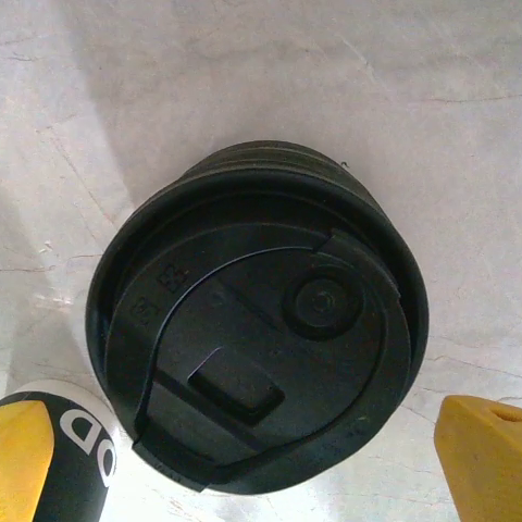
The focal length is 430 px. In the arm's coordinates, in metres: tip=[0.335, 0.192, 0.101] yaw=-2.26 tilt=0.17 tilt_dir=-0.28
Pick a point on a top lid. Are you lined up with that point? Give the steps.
Top lid: at (256, 326)
Where the gripper would land: (244, 394)
Error right in the image ≈ 0.003 m
Error up in the image ≈ 0.018 m
Image right, in the arm's axes = (cos(yaw), sin(yaw)) = (cos(-2.26), sin(-2.26)) = (-0.636, -0.772)
Image up, in the arm's axes = (-sin(yaw), cos(yaw)) = (0.772, -0.636)
Move = error right · image right + error up · image up = 0.003 · (-0.636, -0.772) + 0.018 · (0.772, -0.636) = (0.012, -0.014) m
New position = tip + move = (0.335, 0.192) + (0.012, -0.014) = (0.347, 0.178) m
Distance to move = √(0.012² + (-0.014)²) = 0.018 m
Lined up (within 0.02 m)? 0.018 < 0.02, so yes
